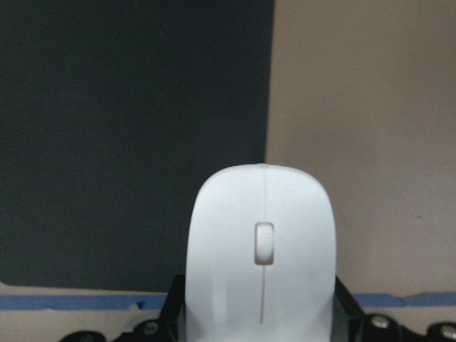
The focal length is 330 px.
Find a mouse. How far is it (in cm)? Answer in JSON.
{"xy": [260, 268], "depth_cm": 14.7}
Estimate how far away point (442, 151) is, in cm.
20.6
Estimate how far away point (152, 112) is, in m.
0.20
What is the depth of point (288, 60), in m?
0.20
